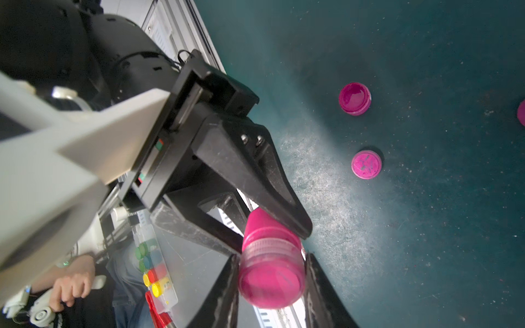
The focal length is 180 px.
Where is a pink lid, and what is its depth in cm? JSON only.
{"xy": [354, 94], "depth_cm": 21.0}
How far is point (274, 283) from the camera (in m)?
0.084
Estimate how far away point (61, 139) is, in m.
0.057
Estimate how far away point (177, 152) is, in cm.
10.0
